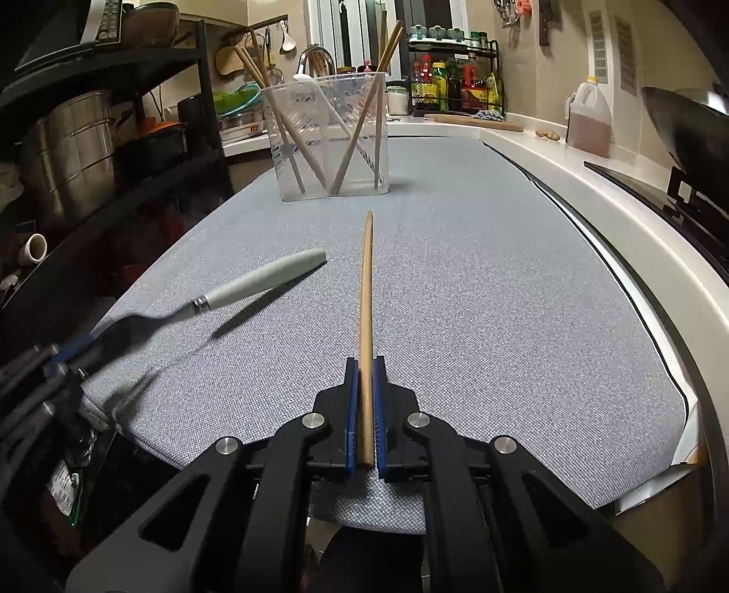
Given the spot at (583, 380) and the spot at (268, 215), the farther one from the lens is the spot at (268, 215).
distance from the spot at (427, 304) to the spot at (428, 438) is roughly 10.7 centimeters
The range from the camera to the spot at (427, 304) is 16.9 centimeters.
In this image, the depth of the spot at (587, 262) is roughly 19.1 centimeters.
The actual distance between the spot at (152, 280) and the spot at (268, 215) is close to 15.2 centimeters.
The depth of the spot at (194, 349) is 15.1 centimeters.
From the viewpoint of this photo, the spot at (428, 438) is 7.0 centimeters away.
